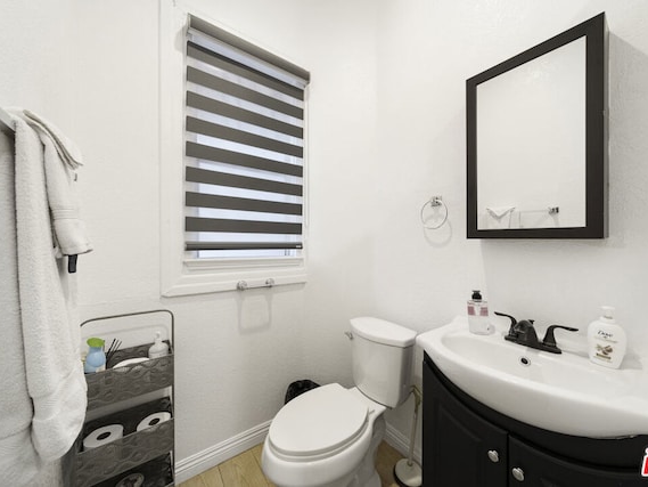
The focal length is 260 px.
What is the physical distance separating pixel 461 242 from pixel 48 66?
160cm

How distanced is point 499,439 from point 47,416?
0.98 meters

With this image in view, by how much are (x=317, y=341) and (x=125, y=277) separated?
41.7 inches

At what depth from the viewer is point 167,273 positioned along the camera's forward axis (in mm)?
1224

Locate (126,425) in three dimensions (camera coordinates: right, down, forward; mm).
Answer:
(-780, 724, 1076)

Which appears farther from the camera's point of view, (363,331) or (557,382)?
(363,331)

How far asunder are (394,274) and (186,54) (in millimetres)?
1504

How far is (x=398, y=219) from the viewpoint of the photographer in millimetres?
1445

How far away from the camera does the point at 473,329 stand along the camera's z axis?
3.25ft

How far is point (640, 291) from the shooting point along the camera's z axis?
74cm

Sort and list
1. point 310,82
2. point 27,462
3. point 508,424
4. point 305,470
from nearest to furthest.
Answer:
point 27,462 < point 508,424 < point 305,470 < point 310,82

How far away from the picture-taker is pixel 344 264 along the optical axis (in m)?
1.65

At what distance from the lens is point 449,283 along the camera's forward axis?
1.20 m

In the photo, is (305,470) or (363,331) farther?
(363,331)

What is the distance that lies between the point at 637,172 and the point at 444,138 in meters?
0.66

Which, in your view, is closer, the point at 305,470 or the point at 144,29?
the point at 305,470

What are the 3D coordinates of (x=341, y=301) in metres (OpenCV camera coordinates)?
(0.11, 0.36, 1.65)

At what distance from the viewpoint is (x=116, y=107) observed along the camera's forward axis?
44.1 inches

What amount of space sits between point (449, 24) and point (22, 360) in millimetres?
1807

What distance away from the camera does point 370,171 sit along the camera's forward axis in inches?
63.1

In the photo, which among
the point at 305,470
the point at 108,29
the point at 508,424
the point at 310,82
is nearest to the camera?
the point at 508,424

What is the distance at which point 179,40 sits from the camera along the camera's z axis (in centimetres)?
125

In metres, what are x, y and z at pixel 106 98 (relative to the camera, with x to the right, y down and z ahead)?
(-0.88, -0.59, 1.10)
